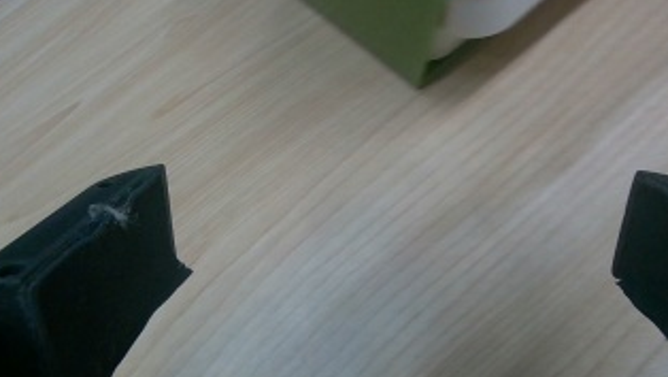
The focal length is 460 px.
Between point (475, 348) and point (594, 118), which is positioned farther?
point (594, 118)

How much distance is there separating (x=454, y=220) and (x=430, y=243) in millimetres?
12

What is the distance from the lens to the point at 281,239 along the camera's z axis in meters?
0.185

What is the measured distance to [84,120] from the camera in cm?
26.6

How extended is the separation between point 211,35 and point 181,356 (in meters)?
0.176

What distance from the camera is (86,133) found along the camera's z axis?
25.9 centimetres

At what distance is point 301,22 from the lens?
24.4cm

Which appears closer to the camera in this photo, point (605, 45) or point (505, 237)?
point (505, 237)

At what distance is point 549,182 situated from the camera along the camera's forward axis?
0.159 metres

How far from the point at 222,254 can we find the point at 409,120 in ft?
0.311

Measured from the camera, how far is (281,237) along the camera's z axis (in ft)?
0.607

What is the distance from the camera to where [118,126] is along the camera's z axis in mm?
253

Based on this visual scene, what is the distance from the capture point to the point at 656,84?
162mm

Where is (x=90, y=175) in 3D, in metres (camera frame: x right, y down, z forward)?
(-0.125, -0.007, 0.241)

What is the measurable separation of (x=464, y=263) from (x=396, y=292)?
2.5 centimetres

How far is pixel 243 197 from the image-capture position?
20.1 centimetres

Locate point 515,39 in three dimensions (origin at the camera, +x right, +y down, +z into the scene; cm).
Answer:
(7.8, -6.4, 19.3)

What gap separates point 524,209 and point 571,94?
52 millimetres

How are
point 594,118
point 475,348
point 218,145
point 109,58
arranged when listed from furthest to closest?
1. point 109,58
2. point 218,145
3. point 594,118
4. point 475,348

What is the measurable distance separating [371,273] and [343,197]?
34 mm

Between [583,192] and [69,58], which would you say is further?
[69,58]

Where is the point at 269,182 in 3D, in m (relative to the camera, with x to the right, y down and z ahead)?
(-0.028, -0.003, 0.201)

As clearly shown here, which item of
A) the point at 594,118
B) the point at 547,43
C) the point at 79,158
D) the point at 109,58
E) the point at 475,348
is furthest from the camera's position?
the point at 109,58
